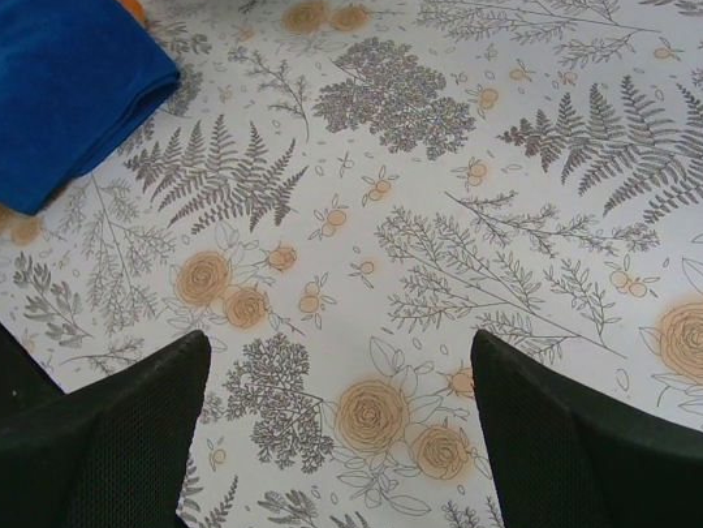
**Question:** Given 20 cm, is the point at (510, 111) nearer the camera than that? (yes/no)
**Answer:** No

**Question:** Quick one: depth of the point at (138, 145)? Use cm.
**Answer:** Roughly 41.0 cm from the viewpoint.

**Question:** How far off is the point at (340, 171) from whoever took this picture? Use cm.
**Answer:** The point at (340, 171) sits about 35.0 cm away.

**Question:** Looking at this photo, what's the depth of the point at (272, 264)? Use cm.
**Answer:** Maybe 33.2 cm.

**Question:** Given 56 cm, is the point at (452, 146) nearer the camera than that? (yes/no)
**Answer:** Yes

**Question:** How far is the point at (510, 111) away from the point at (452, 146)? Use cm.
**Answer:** About 4.5 cm.

